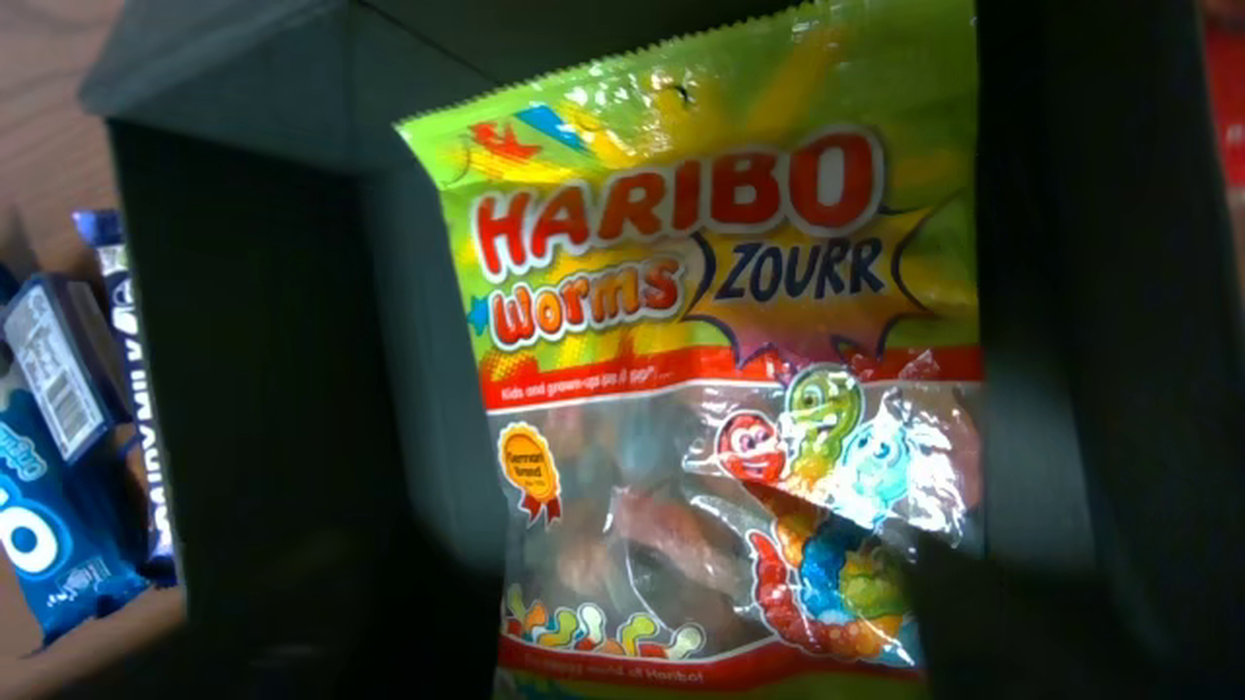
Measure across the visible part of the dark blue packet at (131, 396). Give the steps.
True size ≈ 14.4 cm
Endpoints: (96, 210), (168, 584)
Size in pixels = √((168 − 96)² + (584 − 210)²) = 381 px
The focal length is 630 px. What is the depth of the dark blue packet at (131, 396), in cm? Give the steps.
Depth = focal length × true size ÷ size in pixels = 630 × 14.4 ÷ 381 = 23.8 cm
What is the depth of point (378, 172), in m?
0.20
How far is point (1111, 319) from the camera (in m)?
0.11
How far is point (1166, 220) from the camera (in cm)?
8.4
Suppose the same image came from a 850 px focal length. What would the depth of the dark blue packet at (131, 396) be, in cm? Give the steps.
Depth = focal length × true size ÷ size in pixels = 850 × 14.4 ÷ 381 = 32.1 cm
